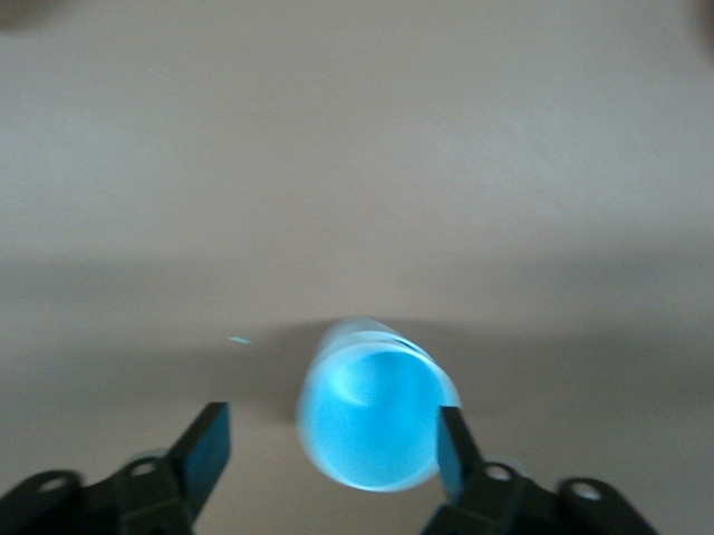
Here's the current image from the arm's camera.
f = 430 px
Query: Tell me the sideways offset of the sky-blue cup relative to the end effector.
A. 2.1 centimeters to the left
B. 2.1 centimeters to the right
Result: B
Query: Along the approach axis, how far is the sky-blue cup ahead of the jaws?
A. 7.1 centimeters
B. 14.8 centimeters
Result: B
